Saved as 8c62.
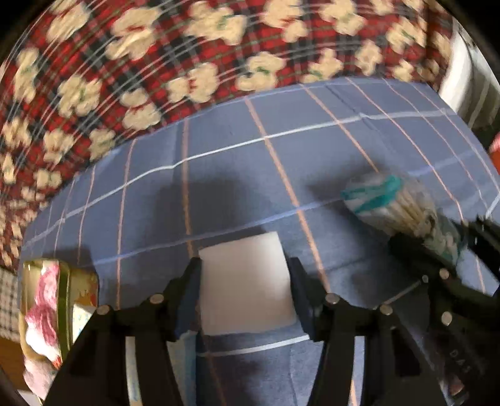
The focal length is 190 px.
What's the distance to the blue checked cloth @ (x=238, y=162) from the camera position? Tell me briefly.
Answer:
It's about 18.2 cm away.
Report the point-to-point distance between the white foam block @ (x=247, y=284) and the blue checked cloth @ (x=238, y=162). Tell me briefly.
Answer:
Around 12.1 cm.
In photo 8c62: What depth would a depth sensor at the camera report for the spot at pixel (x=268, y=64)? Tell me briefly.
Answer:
Depth: 21.0 cm.
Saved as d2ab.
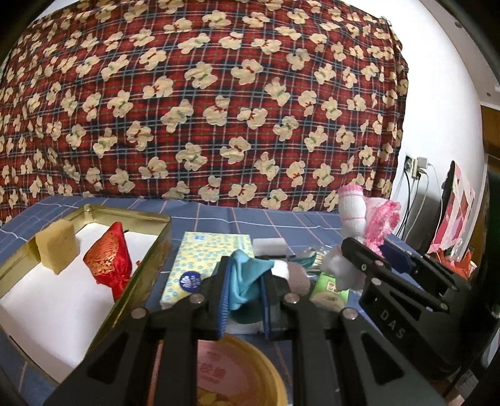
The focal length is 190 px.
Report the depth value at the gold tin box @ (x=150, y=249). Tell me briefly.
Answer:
The depth is 20.0 cm.
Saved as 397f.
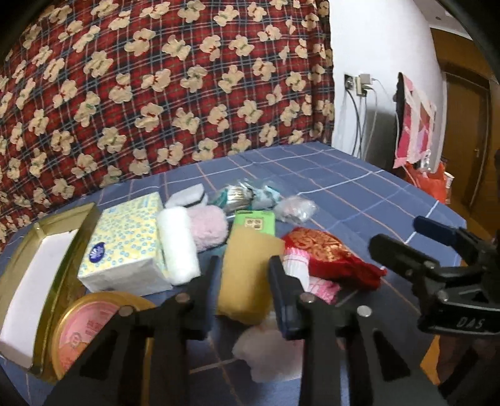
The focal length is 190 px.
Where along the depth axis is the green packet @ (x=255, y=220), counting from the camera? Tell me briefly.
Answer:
That's 22.2 cm.
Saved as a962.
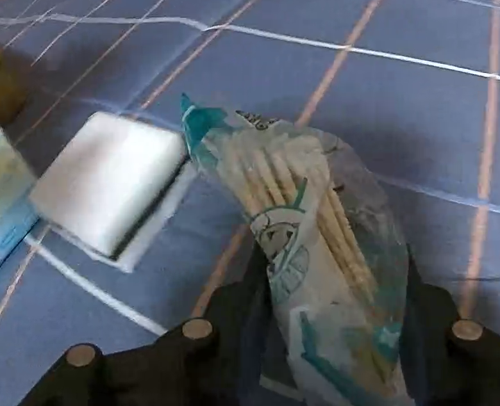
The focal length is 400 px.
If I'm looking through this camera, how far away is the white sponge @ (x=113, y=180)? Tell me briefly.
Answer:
Estimated at 14.6 cm.
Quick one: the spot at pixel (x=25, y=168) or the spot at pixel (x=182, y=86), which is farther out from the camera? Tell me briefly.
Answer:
I'd go with the spot at pixel (x=182, y=86).
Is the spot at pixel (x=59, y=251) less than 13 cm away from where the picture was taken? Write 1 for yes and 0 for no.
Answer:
0
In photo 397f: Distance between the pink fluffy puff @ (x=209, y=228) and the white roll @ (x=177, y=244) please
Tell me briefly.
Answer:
I'd say 4.6 cm.
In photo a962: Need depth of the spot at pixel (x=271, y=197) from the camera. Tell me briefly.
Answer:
It's 10.5 cm away.
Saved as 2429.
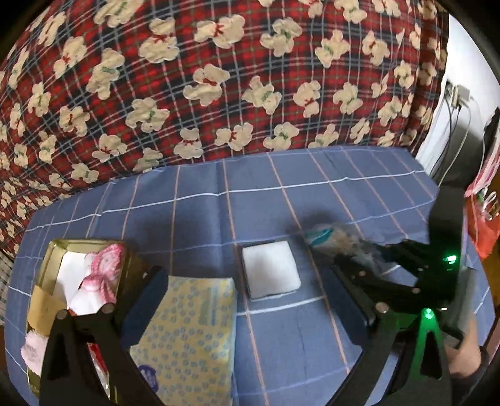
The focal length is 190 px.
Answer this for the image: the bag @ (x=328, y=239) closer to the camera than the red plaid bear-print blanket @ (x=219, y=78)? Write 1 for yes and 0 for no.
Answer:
1
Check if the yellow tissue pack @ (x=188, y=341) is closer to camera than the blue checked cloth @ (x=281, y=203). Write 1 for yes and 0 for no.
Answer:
1
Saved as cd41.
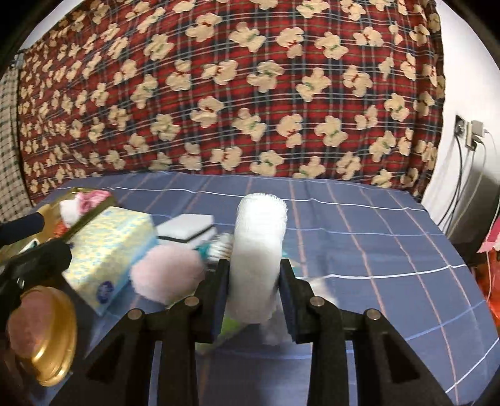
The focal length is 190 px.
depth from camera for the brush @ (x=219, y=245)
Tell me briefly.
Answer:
The camera is 18.5 cm from the brush @ (x=219, y=245).
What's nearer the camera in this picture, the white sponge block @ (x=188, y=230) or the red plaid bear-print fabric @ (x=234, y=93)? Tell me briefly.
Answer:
The white sponge block, I think.
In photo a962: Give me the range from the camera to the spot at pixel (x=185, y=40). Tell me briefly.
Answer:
The camera is 25.9 cm from the spot at pixel (x=185, y=40).
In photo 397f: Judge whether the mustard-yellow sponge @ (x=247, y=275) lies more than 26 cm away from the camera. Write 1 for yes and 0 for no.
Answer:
0
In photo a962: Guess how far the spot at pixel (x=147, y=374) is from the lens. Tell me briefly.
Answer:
7.1 cm or so.
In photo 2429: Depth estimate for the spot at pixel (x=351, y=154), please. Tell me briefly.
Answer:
The depth is 37.0 cm.
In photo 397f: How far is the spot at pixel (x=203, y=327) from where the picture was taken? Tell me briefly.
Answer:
About 6.4 cm.
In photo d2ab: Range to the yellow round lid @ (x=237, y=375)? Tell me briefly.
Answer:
It's roughly 8.9 cm from the lens.
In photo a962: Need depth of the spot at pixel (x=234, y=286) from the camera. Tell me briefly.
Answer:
Its depth is about 9.8 cm.
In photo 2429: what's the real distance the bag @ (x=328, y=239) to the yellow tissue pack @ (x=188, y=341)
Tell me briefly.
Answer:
I'd say 16.5 cm.
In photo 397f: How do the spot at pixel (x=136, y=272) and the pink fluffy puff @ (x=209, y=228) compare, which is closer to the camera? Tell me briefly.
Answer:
The closer one is the spot at pixel (x=136, y=272).
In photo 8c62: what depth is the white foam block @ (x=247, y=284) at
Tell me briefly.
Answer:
The depth is 10.0 cm.
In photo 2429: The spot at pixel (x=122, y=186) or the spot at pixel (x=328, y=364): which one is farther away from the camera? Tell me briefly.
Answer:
My answer is the spot at pixel (x=122, y=186).
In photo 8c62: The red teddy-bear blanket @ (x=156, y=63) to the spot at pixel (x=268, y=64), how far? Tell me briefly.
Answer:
Looks like 15.3 cm.
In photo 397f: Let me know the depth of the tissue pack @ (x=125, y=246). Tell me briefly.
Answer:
The tissue pack @ (x=125, y=246) sits about 15.1 cm away.
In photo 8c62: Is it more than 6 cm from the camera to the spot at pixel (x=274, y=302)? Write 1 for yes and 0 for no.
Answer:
1
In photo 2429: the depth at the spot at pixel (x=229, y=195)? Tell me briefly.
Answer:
Maybe 30.3 cm.
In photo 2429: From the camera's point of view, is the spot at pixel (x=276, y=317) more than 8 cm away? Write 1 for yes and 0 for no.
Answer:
1
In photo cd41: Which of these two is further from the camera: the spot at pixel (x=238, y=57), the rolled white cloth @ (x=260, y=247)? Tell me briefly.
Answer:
The farther one is the spot at pixel (x=238, y=57).
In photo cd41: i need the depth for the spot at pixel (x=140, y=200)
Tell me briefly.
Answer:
I'd say 34.9 cm.
